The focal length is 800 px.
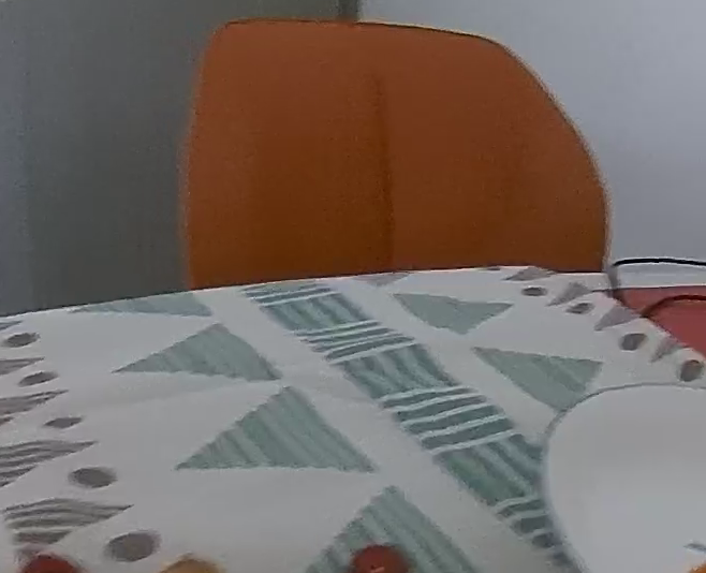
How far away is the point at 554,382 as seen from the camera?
418mm

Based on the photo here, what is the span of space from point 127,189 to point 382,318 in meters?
1.265

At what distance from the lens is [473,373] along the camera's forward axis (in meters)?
0.414

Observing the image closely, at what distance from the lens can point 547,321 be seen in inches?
19.53

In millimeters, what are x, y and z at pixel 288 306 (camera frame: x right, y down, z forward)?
(-38, 12, 471)

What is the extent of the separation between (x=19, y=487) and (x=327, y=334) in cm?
19.8

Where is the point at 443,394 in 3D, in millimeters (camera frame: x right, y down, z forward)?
(45, 52, 390)

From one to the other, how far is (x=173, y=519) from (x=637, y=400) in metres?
0.206

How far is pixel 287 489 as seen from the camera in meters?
0.301

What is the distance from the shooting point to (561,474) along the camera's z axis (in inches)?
10.94

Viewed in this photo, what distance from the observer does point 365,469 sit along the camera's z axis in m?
0.321

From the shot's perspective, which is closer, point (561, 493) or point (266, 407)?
point (561, 493)

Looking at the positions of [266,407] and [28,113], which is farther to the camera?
[28,113]

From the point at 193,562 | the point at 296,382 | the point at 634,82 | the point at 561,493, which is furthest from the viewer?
the point at 634,82

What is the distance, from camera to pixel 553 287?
0.553m

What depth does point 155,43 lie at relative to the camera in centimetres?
154.6

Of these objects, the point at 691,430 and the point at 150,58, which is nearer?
the point at 691,430

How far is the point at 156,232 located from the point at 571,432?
146.9 cm

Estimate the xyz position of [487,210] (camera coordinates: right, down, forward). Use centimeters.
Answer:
(14.2, -8.3, 84.0)

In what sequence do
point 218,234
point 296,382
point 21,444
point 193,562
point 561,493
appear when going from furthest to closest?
1. point 218,234
2. point 296,382
3. point 21,444
4. point 561,493
5. point 193,562

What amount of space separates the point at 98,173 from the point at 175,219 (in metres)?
0.201

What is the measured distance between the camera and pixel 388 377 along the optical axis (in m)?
0.397

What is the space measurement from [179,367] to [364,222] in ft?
1.393
